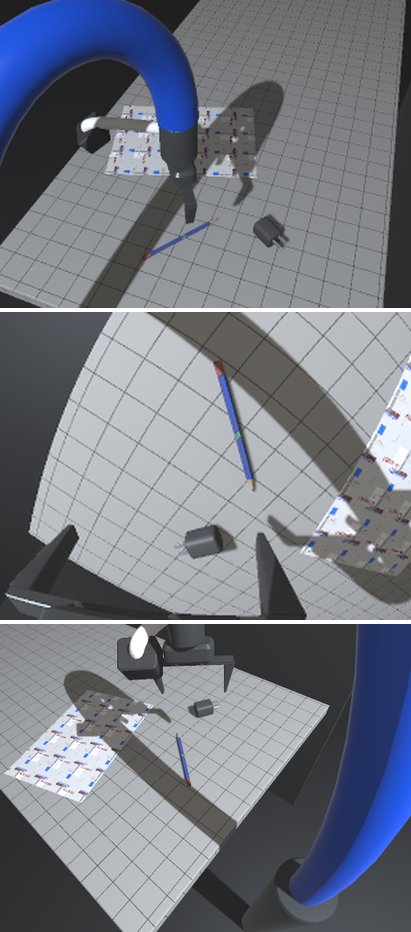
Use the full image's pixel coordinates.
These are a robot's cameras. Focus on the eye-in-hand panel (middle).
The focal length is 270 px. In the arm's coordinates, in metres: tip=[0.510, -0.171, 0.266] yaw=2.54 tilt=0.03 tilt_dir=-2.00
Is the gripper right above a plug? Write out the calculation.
Plug: pixel (201, 543)
Where the gripper would land: (197, 427)
Gap right in the picture ≈ 0.003 m
Gap up in the picture ≈ -0.130 m
Picture right, in the arm's axes = (cos(yaw), sin(yaw)) = (cos(2.54), sin(2.54)) = (-0.824, 0.566)
Picture up, in the arm's axes = (-sin(yaw), cos(yaw)) = (-0.566, -0.824)
Move = gap right × picture right + gap up × picture up = 0.003 × (-0.824, 0.566) + (-0.130) × (-0.566, -0.824) = (0.071, 0.109) m
Goal = tip + move = (0.510, -0.171) + (0.071, 0.109) = (0.581, -0.062) m
Distance to move = √(0.071² + 0.109²) = 0.130 m
Lined up (within 0.02 m)? 0.130 ≥ 0.02, so no
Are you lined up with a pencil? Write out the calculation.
Pencil: pixel (234, 420)
Where the gripper would land: (197, 427)
Gap right in the picture ≈ 0.037 m
Gap up in the picture ≈ 0.011 m
Picture right, in the arm's axes = (cos(yaw), sin(yaw)) = (cos(2.54), sin(2.54)) = (-0.824, 0.566)
Picture up, in the arm's axes = (-sin(yaw), cos(yaw)) = (-0.566, -0.824)
Move = gap right × picture right + gap up × picture up = 0.037 × (-0.824, 0.566) + 0.011 × (-0.566, -0.824) = (-0.037, 0.012) m
Goal = tip + move = (0.510, -0.171) + (-0.037, 0.012) = (0.473, -0.159) m
Distance to move = √((-0.037)² + 0.012²) = 0.039 m
Lined up (within 0.02 m)? 0.039 ≥ 0.02, so no
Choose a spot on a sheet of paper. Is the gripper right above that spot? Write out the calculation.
Sheet of paper: pixel (405, 473)
Where the gripper would land: (197, 427)
Gap right in the picture ≈ 0.258 m
Gap up in the picture ≈ -0.042 m
Picture right, in the arm's axes = (cos(yaw), sin(yaw)) = (cos(2.54), sin(2.54)) = (-0.824, 0.566)
Picture up, in the arm's axes = (-sin(yaw), cos(yaw)) = (-0.566, -0.824)
Move = gap right × picture right + gap up × picture up = 0.258 × (-0.824, 0.566) + (-0.042) × (-0.566, -0.824) = (-0.189, 0.181) m
Goal = tip + move = (0.510, -0.171) + (-0.189, 0.181) = (0.321, 0.010) m
Distance to move = √((-0.189)² + 0.181²) = 0.262 m
Lined up (within 0.02 m)? 0.262 ≥ 0.02, so no
